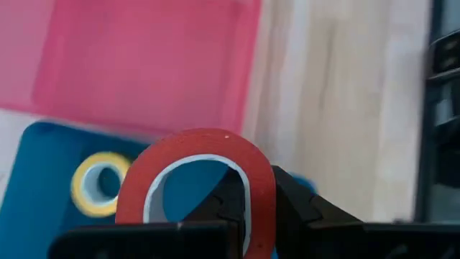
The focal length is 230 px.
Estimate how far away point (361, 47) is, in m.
0.28
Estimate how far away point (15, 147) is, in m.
0.26
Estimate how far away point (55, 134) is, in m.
0.24
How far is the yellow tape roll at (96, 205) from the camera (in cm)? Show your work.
Real span: about 6.1 cm
Edges: (87, 215), (107, 153)
Apparent span = sqrt((107 - 87)^2 + (215 - 153)^2) = 65 px
Distance from the camera = focal length * real span / apparent span = 230 * 6.1 / 65 = 21.6 cm
